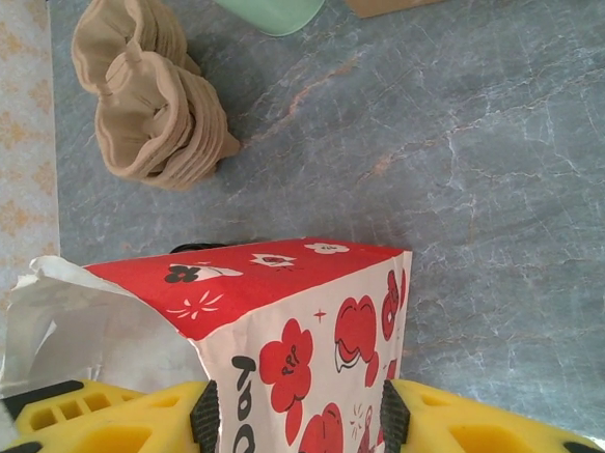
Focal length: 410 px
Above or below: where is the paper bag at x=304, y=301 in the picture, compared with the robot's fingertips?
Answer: The paper bag at x=304, y=301 appears above the robot's fingertips in the picture.
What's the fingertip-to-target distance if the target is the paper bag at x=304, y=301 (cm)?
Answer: That's about 8.3 cm.
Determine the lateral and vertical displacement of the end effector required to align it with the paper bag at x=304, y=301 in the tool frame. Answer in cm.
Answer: Move 0.2 cm to the right and 2.6 cm down.
